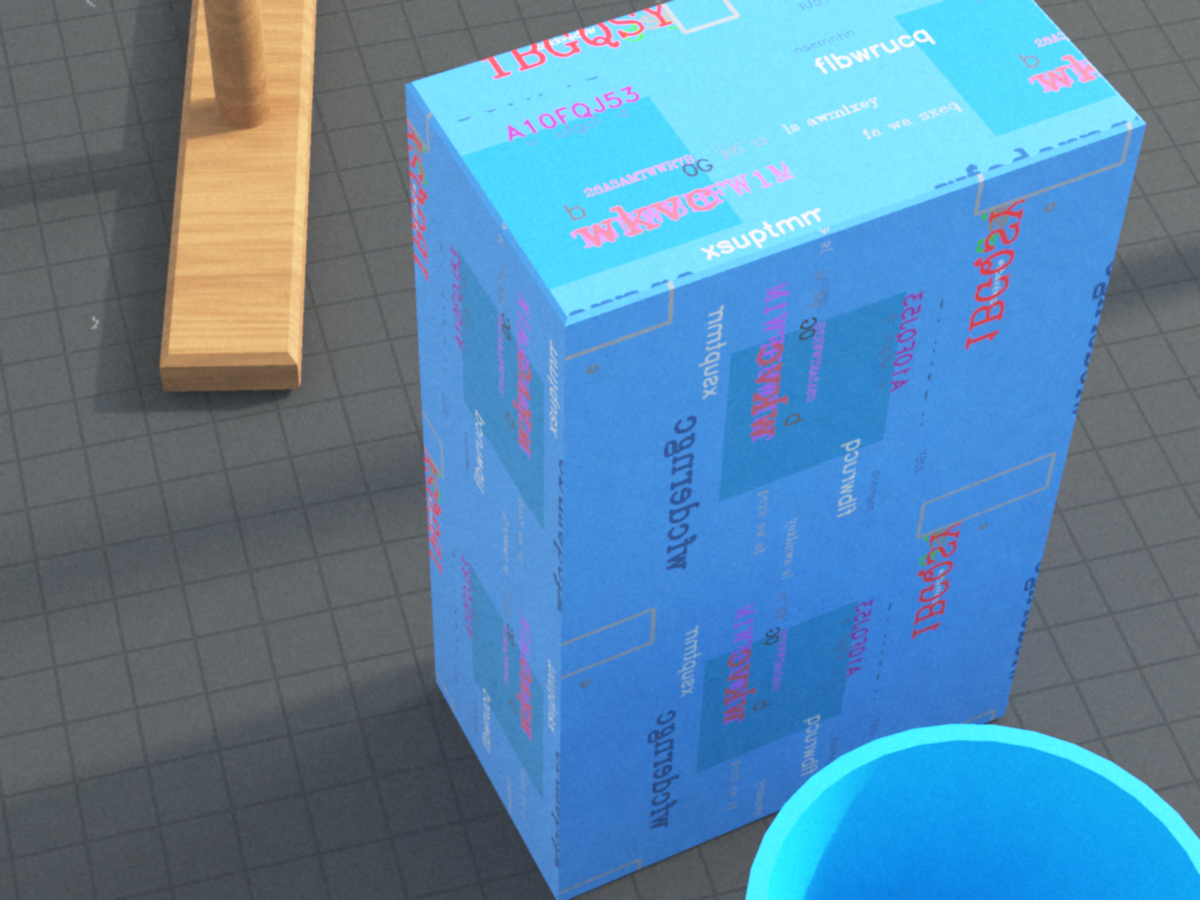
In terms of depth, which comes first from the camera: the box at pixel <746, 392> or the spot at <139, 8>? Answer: The box at pixel <746, 392>.
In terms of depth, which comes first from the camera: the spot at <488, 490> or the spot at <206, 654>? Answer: The spot at <488, 490>.
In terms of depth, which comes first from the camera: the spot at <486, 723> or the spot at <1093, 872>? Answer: The spot at <1093, 872>.
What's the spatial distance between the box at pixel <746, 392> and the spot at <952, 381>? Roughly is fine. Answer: About 4 cm.
